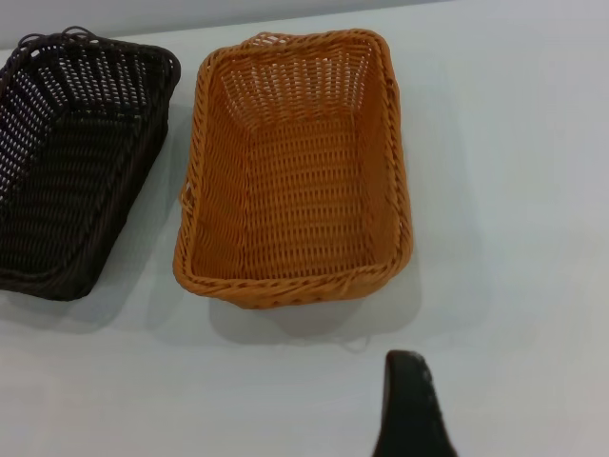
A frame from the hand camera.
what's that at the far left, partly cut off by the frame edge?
a black basket
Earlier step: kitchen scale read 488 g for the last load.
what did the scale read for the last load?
488 g
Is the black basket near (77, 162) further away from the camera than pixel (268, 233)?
yep
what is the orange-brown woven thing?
an empty wicker basket
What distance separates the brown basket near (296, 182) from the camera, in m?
0.587 meters
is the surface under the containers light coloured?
Yes, it's a whitish surface.
